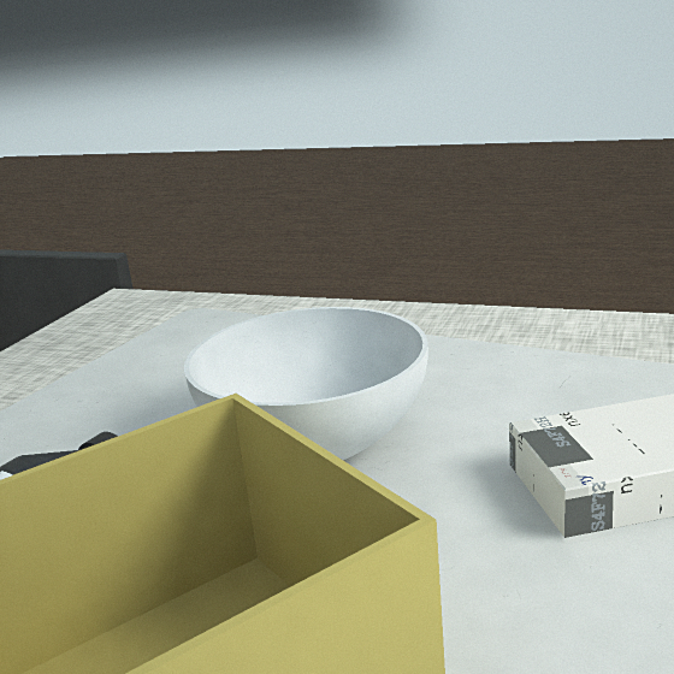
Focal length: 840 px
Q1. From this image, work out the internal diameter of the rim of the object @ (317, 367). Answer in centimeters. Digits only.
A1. 13.5

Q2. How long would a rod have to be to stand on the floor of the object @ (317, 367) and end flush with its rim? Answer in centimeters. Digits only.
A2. 5.4

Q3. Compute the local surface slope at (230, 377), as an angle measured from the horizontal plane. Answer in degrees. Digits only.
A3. 61

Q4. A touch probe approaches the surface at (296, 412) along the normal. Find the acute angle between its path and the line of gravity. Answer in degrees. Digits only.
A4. 87

